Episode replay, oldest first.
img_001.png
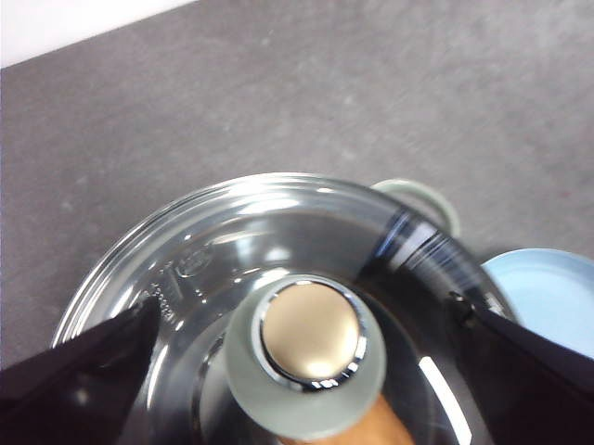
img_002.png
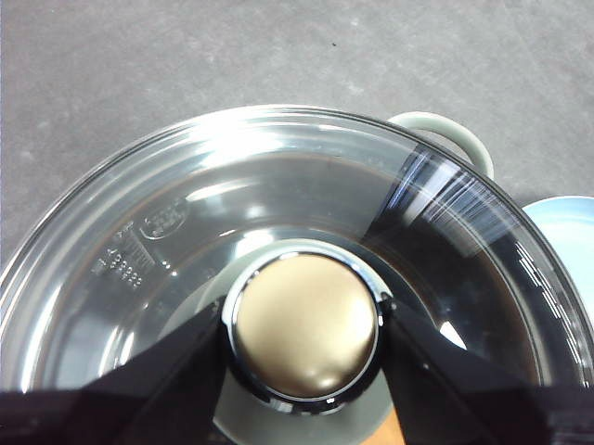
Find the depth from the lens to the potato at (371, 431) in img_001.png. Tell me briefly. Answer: 238 mm, roughly.
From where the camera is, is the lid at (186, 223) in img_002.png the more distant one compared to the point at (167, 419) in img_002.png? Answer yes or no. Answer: Yes.
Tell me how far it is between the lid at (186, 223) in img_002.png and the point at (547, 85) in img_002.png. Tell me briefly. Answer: Roughly 389 mm.
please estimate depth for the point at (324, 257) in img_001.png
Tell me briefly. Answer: 294 mm from the camera.
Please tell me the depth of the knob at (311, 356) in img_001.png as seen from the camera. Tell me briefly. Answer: Estimated at 164 mm.
